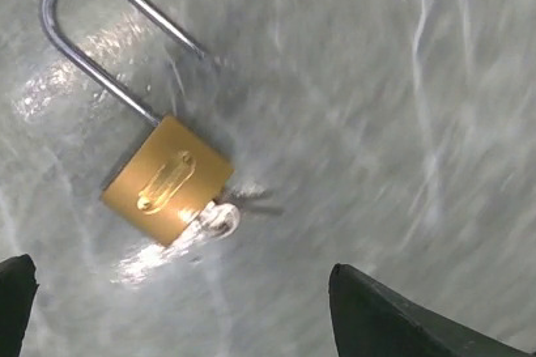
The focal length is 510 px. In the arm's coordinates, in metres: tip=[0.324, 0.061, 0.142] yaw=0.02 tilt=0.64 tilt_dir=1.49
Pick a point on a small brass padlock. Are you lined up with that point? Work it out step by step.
Small brass padlock: pixel (175, 174)
Going straight down, the gripper lands at: (176, 192)
Offset right in the picture ~ 0.000 m
Offset up in the picture ~ 0.009 m
Picture right, in the arm's axes = (cos(yaw), sin(yaw)) = (cos(0.02), sin(0.02)) = (1.000, 0.020)
Picture up, in the arm's axes = (-sin(yaw), cos(yaw)) = (-0.020, 1.000)
Move = offset right * picture right + offset up * picture up = 0.000 * (1.000, 0.020) + 0.009 * (-0.020, 1.000) = (0.000, 0.009) m
New position = tip + move = (0.324, 0.061) + (0.000, 0.009) = (0.324, 0.070) m
Length of the move = sqrt(0.000**2 + 0.009**2) = 0.009 m
Lined up (within 0.02 m)? 0.009 < 0.02, so yes
